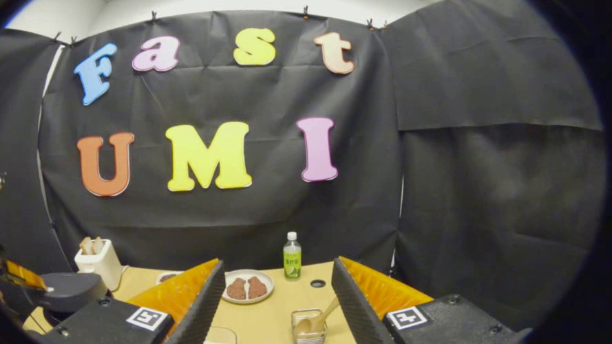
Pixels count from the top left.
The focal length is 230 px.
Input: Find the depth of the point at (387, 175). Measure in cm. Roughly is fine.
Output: About 105 cm.
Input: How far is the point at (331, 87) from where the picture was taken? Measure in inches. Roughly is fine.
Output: 40 in, roughly.
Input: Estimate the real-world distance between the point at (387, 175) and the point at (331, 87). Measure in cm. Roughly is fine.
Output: Roughly 56 cm.
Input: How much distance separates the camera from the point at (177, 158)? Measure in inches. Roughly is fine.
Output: Maybe 31 in.
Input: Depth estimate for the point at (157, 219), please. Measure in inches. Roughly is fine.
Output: That's 29 in.
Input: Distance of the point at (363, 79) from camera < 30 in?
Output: no
